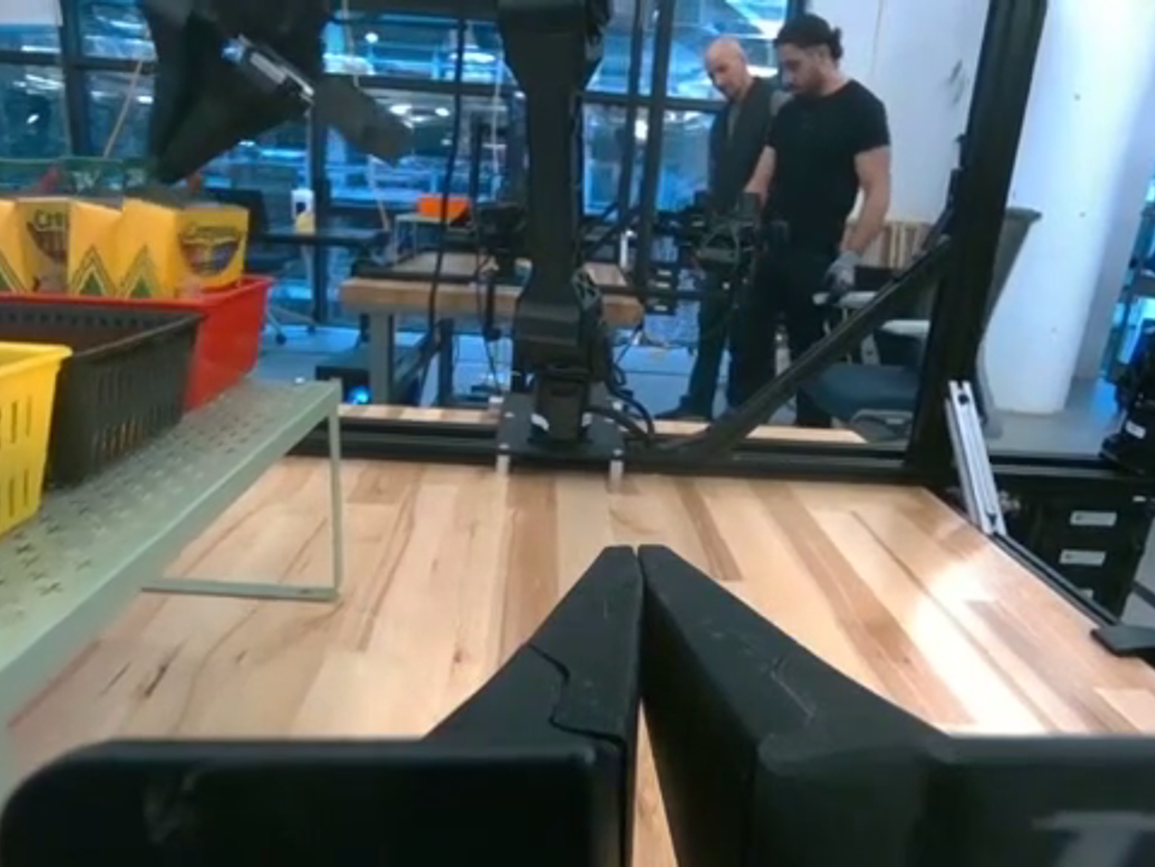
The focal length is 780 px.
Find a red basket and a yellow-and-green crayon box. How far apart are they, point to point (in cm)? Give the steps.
Red basket: pixel (232, 309), depth ≈ 40.8 cm
Yellow-and-green crayon box: pixel (18, 227), depth ≈ 37.3 cm
Gap across the image ≈ 9.5 cm
Depth gap = 40.8 - 37.3 = 3.5 cm
Distance = sqrt(gap across the image^2 + depth gap^2) = sqrt(9.5^2 + 3.5^2) = 10.1 cm
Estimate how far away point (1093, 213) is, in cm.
335.2
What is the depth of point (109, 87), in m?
3.529
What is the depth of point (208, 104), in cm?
38.5
